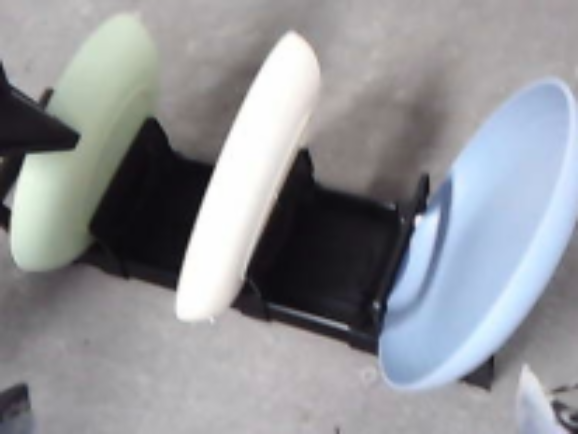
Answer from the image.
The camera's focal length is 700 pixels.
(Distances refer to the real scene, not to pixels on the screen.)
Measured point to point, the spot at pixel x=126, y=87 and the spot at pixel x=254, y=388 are 22.7 cm apart.
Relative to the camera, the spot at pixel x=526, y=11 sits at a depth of 60.5 cm.
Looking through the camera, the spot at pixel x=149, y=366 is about 52.4 cm away.
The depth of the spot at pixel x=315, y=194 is 54.1 cm.
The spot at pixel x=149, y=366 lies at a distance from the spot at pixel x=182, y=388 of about 3.3 cm.
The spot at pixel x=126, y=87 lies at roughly 47.1 cm from the camera.
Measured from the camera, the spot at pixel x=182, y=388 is 50.9 cm away.
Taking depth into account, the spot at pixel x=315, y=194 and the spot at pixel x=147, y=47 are 16.2 cm apart.
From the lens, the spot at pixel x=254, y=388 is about 49.7 cm away.
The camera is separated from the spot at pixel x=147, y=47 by 48.5 cm.
